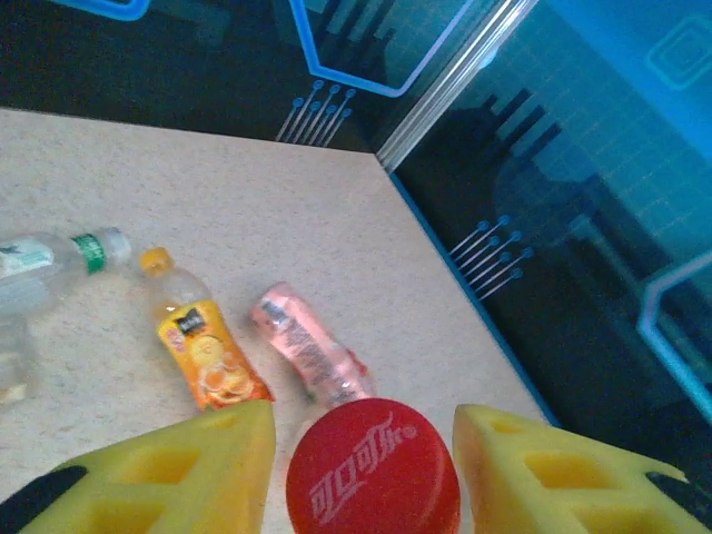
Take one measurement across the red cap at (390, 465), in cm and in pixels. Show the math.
Physical size ≈ 3.4 cm
Endpoints: (289, 465), (453, 465)
Size in the image = 453 - 289 = 164 px
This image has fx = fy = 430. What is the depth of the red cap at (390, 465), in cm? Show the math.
Depth = focal length * physical size / size in the image = 430 * 3.4 / 164 = 8.9 cm
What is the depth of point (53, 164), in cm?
49.1
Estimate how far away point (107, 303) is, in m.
0.432
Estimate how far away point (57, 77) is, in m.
0.498
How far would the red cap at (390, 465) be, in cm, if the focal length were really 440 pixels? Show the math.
Depth = focal length * physical size / size in the image = 440 * 3.4 / 164 = 9.1 cm
